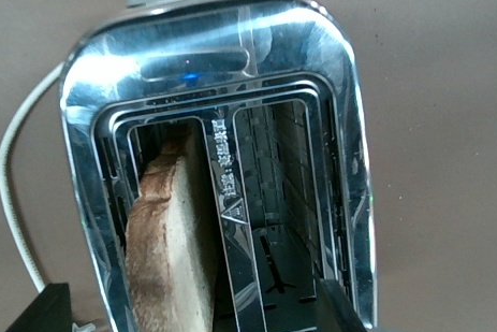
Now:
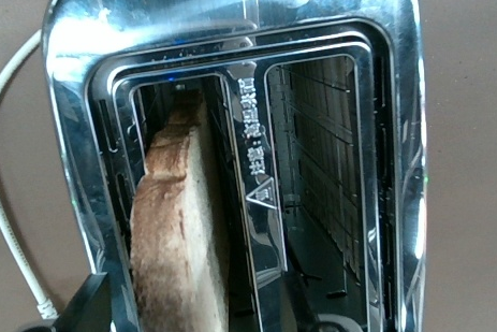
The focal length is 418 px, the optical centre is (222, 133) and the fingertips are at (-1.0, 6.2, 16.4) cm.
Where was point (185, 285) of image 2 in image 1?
[167, 282]
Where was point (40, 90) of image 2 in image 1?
[54, 123]
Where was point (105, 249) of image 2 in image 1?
[107, 258]
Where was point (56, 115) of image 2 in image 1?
[69, 150]
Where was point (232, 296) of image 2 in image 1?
[218, 301]
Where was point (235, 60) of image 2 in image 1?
[209, 105]
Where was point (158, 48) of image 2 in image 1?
[148, 98]
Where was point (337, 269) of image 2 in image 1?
[309, 277]
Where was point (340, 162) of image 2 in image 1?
[305, 185]
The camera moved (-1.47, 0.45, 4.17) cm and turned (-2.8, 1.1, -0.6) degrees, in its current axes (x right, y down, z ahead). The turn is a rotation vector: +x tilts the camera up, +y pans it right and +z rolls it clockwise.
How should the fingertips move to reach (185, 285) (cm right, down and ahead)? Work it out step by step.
Match in image 1: (167, 282)
Lens distortion: small
Corrected for the turn = (167, 282) rotated by (2.8, -1.1, 0.6) degrees = (158, 259)
Parallax in x = 158 − 185 = -27 px
Pixels from centre = 158 − 222 = -64 px
Depth = (focal length × move right − pixels from centre × move ahead) / parallax = (418 × (-1.47) − (-64) × 4.17) / (-27) = (-614.46 − (-266.88)) / (-27) = -347.58 / (-27) = 12.9 cm
Right of the camera = (x − centre x) × depth / focal length = (185 − 222) × 12.9 / 418 = -1.1 cm
Down from the camera = (y − centre y) × depth / focal length = (285 − 133) × 12.9 / 418 = 4.7 cm
Offset = (right, down, depth) − fingertips = (-1.1, 4.7, 12.9) − (-1.0, 6.2, 16.4) = (-0.1, -1.5, -3.5) cm
Between the fingers? no
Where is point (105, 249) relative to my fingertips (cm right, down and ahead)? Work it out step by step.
Match in image 1: (107, 258)
Lens distortion: small
Corrected for the turn = (107, 258) rotated by (2.8, -1.1, 0.6) degrees = (99, 235)
Parallax in y = 235 − 249 = -14 px
Pixels from centre = 235 − 133 = 102 px
Depth = (focal length × move down − pixels from centre × move ahead) / parallax = (418 × 0.45 − 102 × 4.17) / (-14) = (188.1 − 425.34) / (-14) = -237.24 / (-14) = 16.9 cm
Right of the camera = (x − centre x) × depth / focal length = (105 − 222) × 16.9 / 418 = -4.7 cm
Down from the camera = (y − centre y) × depth / focal length = (249 − 133) × 16.9 / 418 = 4.7 cm
Offset = (right, down, depth) − fingertips = (-4.7, 4.7, 16.9) − (-1.0, 6.2, 16.4) = (-3.7, -1.5, 0.5) cm
Between the fingers? maybe
